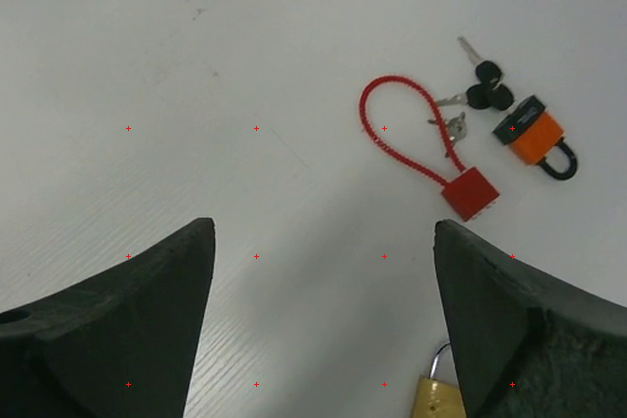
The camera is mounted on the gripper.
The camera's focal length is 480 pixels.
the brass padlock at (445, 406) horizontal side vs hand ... Right.
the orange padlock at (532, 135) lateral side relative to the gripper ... Right.
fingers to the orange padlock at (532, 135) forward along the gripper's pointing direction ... 19.0 centimetres.
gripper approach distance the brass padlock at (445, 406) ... 0.7 centimetres.
